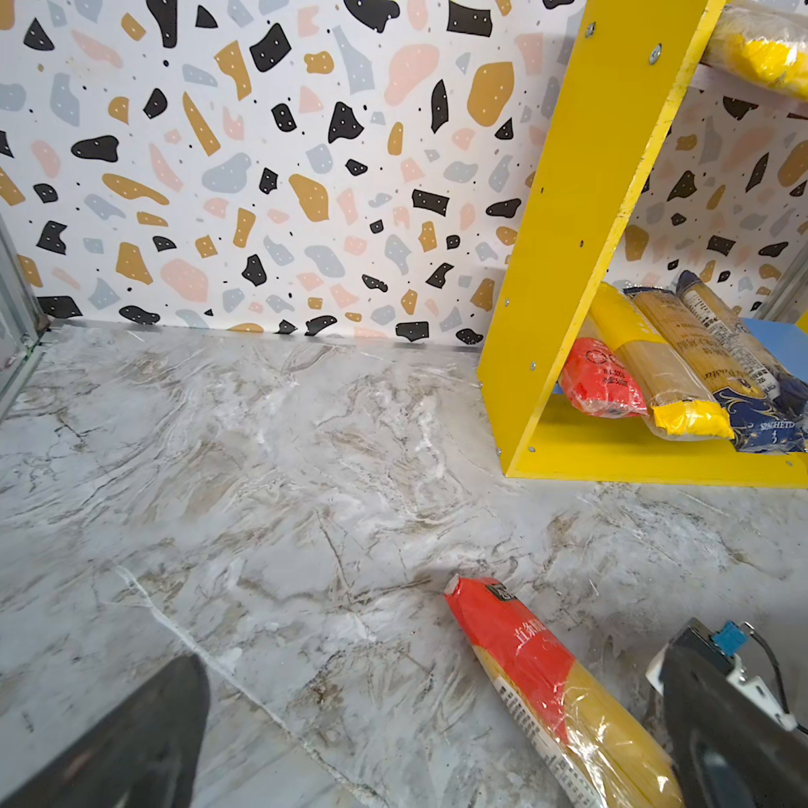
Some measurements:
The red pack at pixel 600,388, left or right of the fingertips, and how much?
16.1 centimetres right

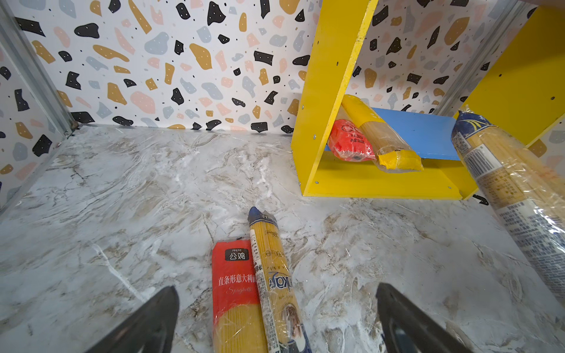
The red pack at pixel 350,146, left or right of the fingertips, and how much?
12.9 centimetres right

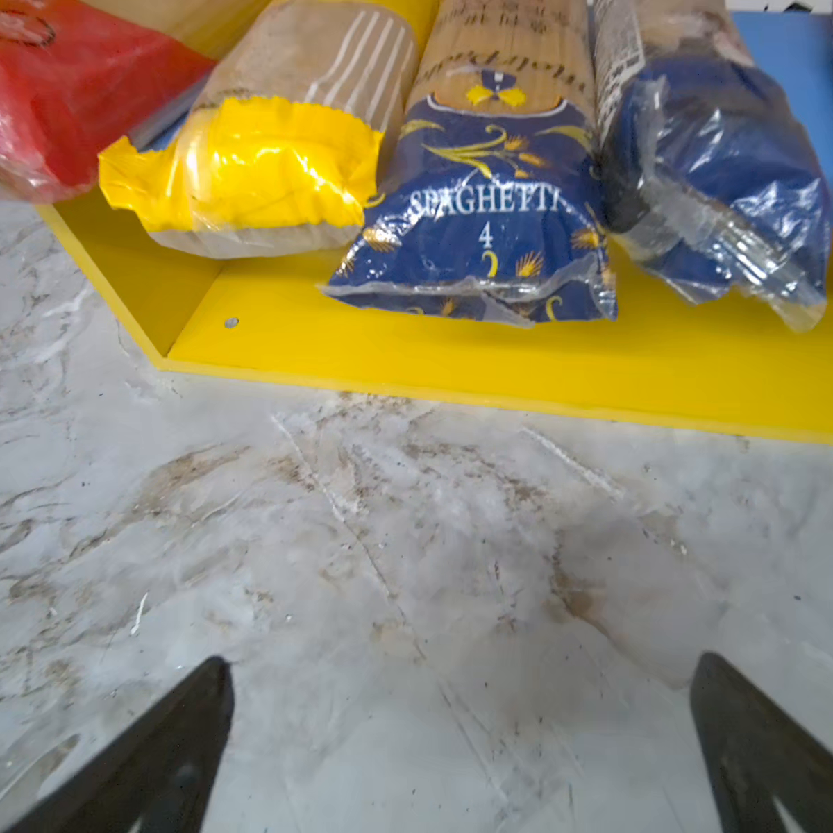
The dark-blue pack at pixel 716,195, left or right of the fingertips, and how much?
7.0 centimetres right

